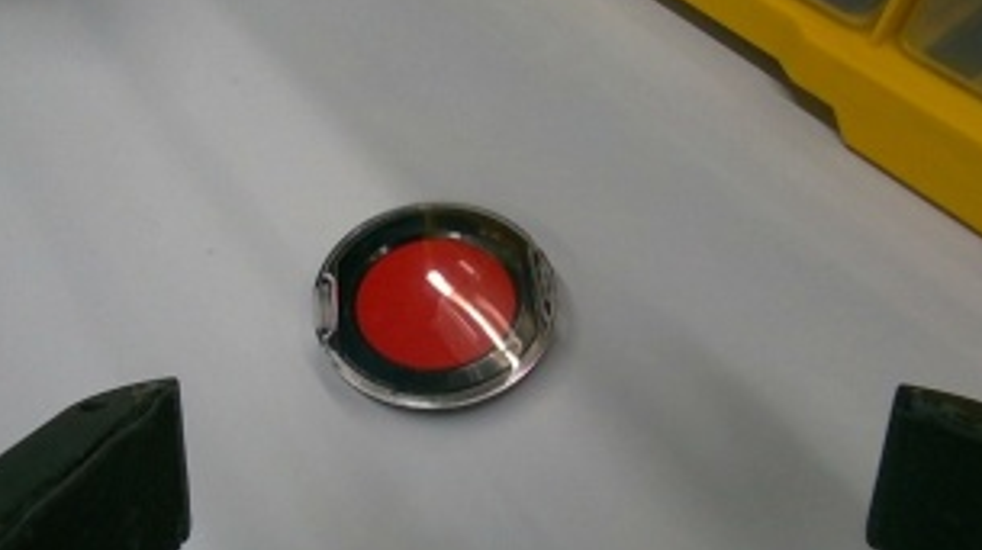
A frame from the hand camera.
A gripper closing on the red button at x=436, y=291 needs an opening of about 4.0 centimeters.
